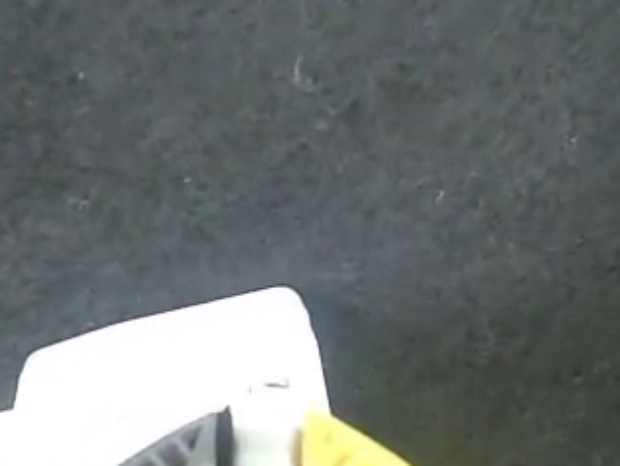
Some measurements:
depth from camera for the surface at (456, 78)
Tell me briefly.
Depth: 5.8 in.
Can you tell if the surface at (42, 441) is more than 7 in away from the camera?
no
Report the depth value at the surface at (353, 270). Tell me briefly.
Maybe 6.1 in.
How far do you reckon the surface at (167, 173) is from the surface at (456, 78)? Tell me briefly.
I get 1.9 in.
Let me know the depth of the surface at (167, 173). Tell me briefly.
Roughly 5.7 in from the viewpoint.
